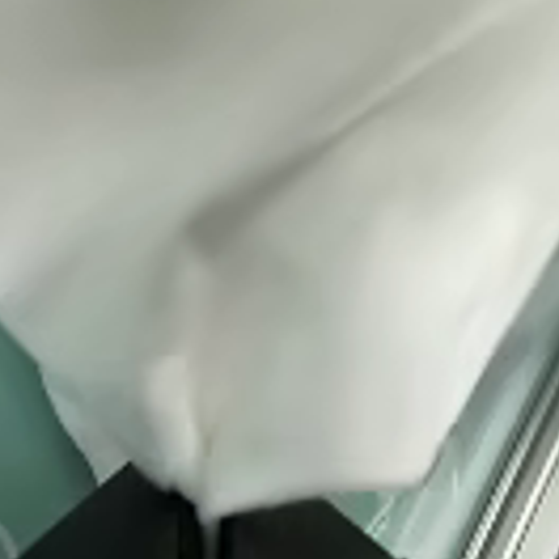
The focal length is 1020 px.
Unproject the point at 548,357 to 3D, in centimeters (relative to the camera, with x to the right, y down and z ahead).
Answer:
(10.7, 3.1, 41.2)

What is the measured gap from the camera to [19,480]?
0.178 metres

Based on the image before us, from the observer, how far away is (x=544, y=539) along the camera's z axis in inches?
17.75

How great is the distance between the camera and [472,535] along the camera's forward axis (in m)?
0.380

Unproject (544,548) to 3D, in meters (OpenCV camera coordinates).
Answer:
(0.117, 0.120, 0.456)

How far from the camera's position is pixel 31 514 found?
18.2 cm

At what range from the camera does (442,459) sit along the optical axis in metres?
0.342

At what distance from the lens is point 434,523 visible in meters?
0.346

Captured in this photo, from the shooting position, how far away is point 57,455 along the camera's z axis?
185 millimetres

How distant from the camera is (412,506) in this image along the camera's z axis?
32.9 centimetres

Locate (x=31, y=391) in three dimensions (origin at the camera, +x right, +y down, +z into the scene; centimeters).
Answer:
(-4.4, 2.0, 17.7)

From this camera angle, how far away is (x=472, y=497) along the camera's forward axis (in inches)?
14.63
